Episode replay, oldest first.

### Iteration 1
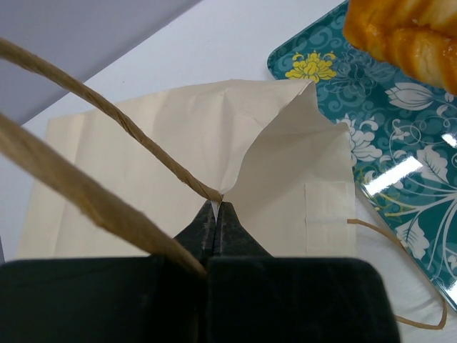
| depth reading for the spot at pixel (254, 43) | 407 mm. |
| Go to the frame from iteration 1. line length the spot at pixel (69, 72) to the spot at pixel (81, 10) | 114 mm. |
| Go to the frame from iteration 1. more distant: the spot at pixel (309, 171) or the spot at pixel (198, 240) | The spot at pixel (309, 171). |

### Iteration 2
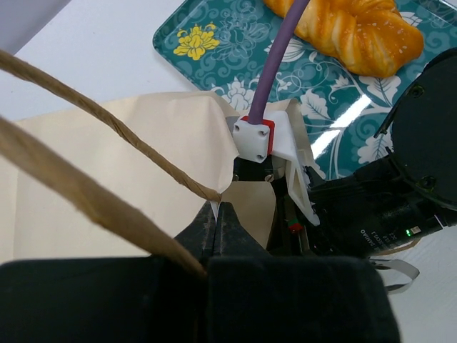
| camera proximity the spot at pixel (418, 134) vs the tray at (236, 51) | The spot at pixel (418, 134). |

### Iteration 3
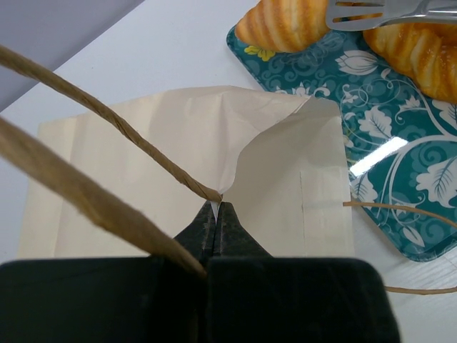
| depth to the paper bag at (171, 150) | 348 mm. |
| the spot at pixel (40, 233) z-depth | 409 mm. |

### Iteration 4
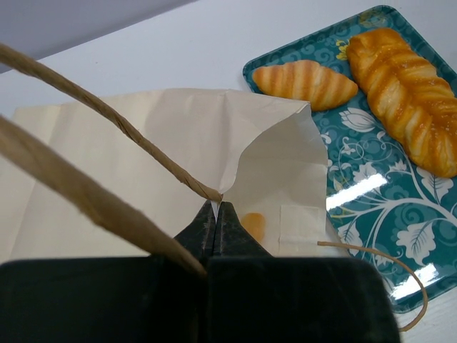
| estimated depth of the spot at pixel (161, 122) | 354 mm. |
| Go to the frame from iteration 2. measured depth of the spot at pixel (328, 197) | 185 mm. |

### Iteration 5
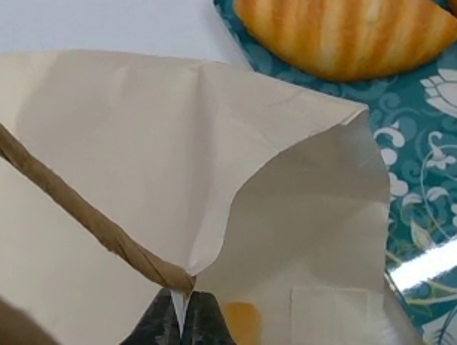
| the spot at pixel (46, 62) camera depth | 366 mm. |
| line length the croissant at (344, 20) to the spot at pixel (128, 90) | 138 mm. |
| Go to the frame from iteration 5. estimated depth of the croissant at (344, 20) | 364 mm. |

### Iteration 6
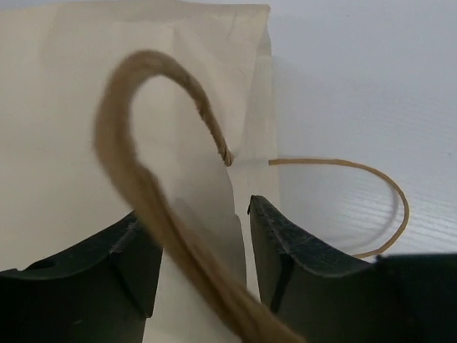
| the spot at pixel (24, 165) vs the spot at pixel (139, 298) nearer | The spot at pixel (139, 298). |
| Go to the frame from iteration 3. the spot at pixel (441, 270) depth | 285 mm. |
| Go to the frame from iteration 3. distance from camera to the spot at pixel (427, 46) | 293 mm. |
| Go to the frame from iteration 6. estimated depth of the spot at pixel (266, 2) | 292 mm. |
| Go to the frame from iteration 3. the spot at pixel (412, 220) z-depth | 299 mm. |
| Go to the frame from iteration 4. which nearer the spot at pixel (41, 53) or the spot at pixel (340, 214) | The spot at pixel (340, 214). |
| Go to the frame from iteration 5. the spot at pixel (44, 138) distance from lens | 337 mm. |
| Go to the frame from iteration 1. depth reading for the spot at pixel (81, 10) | 393 mm. |
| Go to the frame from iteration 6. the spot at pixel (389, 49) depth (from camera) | 277 mm. |
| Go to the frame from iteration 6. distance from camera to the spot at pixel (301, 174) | 279 mm. |
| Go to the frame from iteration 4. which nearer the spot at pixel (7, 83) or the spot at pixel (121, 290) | The spot at pixel (121, 290). |
